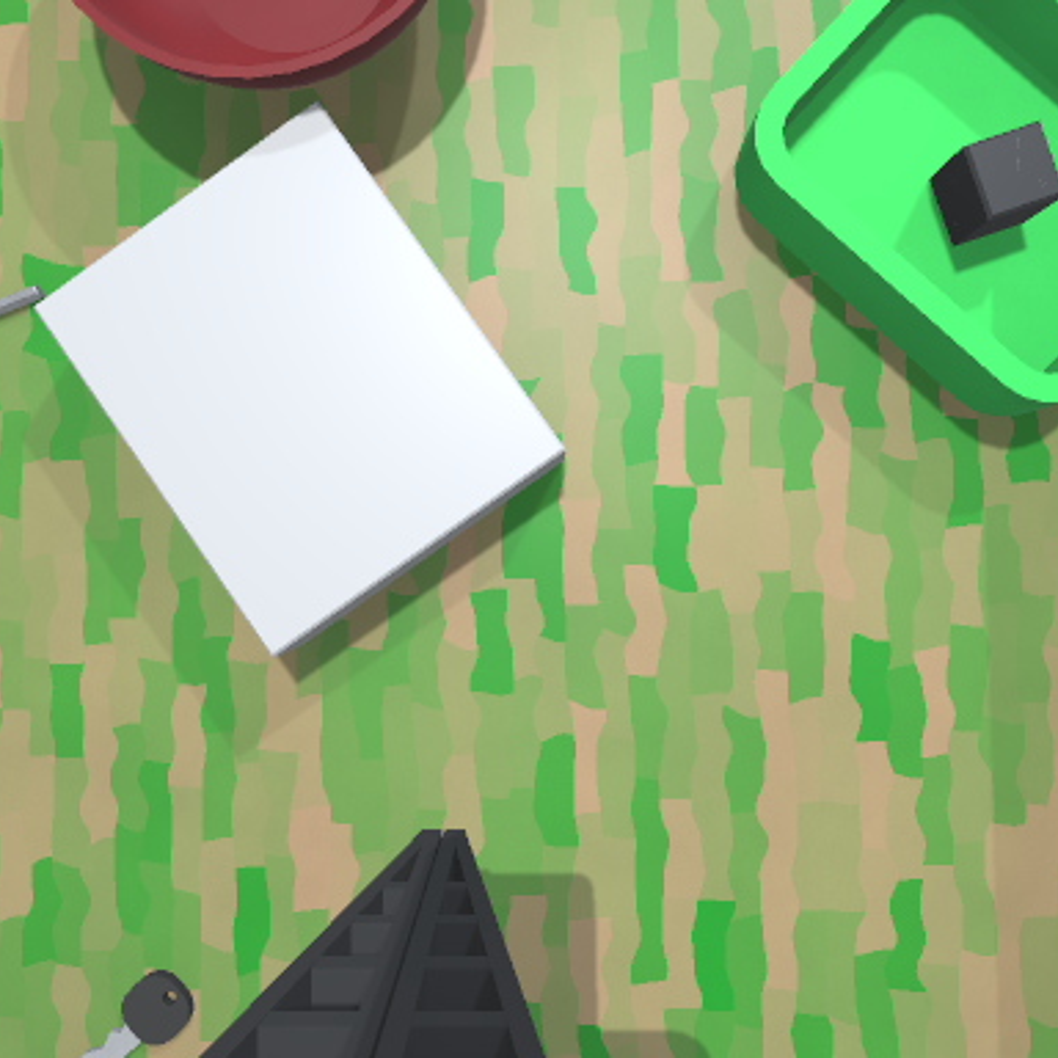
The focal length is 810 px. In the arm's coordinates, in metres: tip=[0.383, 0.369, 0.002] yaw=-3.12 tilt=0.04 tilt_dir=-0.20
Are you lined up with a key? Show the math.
Key: at (147, 1015)
Where the gripper would land: (484, 736)
Error right in the picture ≈ -0.096 m
Error up in the picture ≈ -0.079 m
Picture right, in the arm's axes = (cos(yaw), sin(yaw)) = (cos(-3.12), sin(-3.12)) = (-1.000, -0.022)
Picture up, in the arm's axes = (-sin(yaw), cos(yaw)) = (0.022, -1.000)
Move = error right * picture right + error up * picture up = -0.096 * (-1.000, -0.022) + (-0.079) * (0.022, -1.000) = (0.094, 0.081) m
Goal = tip + move = (0.383, 0.369) + (0.094, 0.081) = (0.477, 0.450) m
Length of the move = sqrt(0.094^2 + 0.081^2) = 0.124 m
Lined up (within 0.02 m)? 0.124 >= 0.02, so no
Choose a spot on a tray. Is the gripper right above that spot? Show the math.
Tray: at (1031, 271)
Where the gripper would land: (484, 736)
Error right in the picture ≈ 0.151 m
Error up in the picture ≈ 0.130 m
Picture right, in the arm's axes = (cos(yaw), sin(yaw)) = (cos(-3.12), sin(-3.12)) = (-1.000, -0.022)
Picture up, in the arm's axes = (-sin(yaw), cos(yaw)) = (0.022, -1.000)
Move = error right * picture right + error up * picture up = 0.151 * (-1.000, -0.022) + 0.130 * (0.022, -1.000) = (-0.148, -0.133) m
Goal = tip + move = (0.383, 0.369) + (-0.148, -0.133) = (0.235, 0.236) m
Length of the move = sqrt((-0.148)^2 + (-0.133)^2) = 0.199 m
Lined up (within 0.02 m)? 0.199 >= 0.02, so no
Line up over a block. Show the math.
Block: at (996, 183)
Where the gripper would land: (484, 736)
Error right in the picture ≈ 0.131 m
Error up in the picture ≈ 0.146 m
Picture right, in the arm's axes = (cos(yaw), sin(yaw)) = (cos(-3.12), sin(-3.12)) = (-1.000, -0.022)
Picture up, in the arm's axes = (-sin(yaw), cos(yaw)) = (0.022, -1.000)
Move = error right * picture right + error up * picture up = 0.131 * (-1.000, -0.022) + 0.146 * (0.022, -1.000) = (-0.128, -0.149) m
Goal = tip + move = (0.383, 0.369) + (-0.128, -0.149) = (0.255, 0.220) m
Length of the move = sqrt((-0.128)^2 + (-0.149)^2) = 0.196 m
Already lined up (within 0.02 m)? 0.196 >= 0.02, so no
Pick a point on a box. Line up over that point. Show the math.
Box: at (298, 381)
Where the gripper would land: (484, 736)
Error right in the picture ≈ -0.046 m
Error up in the picture ≈ 0.097 m
Picture right, in the arm's axes = (cos(yaw), sin(yaw)) = (cos(-3.12), sin(-3.12)) = (-1.000, -0.022)
Picture up, in the arm's axes = (-sin(yaw), cos(yaw)) = (0.022, -1.000)
Move = error right * picture right + error up * picture up = -0.046 * (-1.000, -0.022) + 0.097 * (0.022, -1.000) = (0.048, -0.096) m
Goal = tip + move = (0.383, 0.369) + (0.048, -0.096) = (0.431, 0.273) m
Length of the move = sqrt(0.048^2 + (-0.096)^2) = 0.107 m
Already lined up (within 0.02 m)? 0.107 >= 0.02, so no
